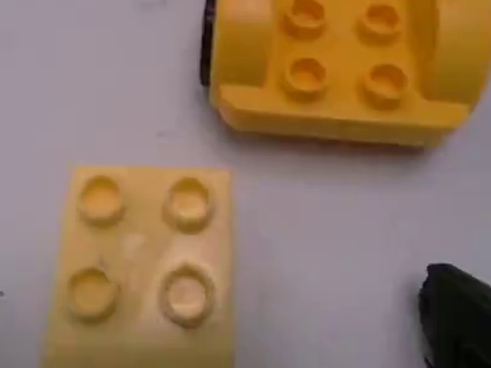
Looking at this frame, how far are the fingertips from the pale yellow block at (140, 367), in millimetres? 22mm, roughly.
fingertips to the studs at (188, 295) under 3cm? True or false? True
